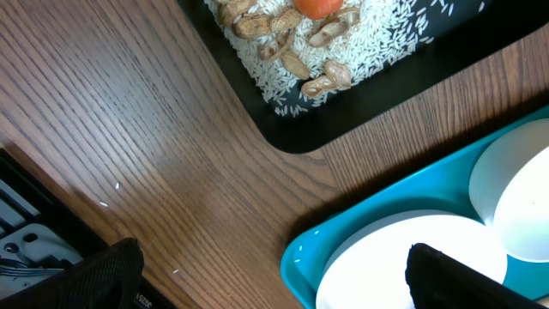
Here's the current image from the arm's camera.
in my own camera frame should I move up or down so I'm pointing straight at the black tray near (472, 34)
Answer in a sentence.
Camera frame says up.

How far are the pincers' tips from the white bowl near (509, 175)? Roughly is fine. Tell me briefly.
Around 19 cm, I'd say.

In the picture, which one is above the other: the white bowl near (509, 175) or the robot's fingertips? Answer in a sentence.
The white bowl near (509, 175) appears above the robot's fingertips in the picture.

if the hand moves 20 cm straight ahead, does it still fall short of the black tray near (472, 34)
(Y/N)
N

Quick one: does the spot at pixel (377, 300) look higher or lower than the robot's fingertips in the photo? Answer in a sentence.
The spot at pixel (377, 300) is lower in the photo.

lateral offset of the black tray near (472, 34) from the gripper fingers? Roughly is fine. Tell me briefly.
Should be 12 cm right.

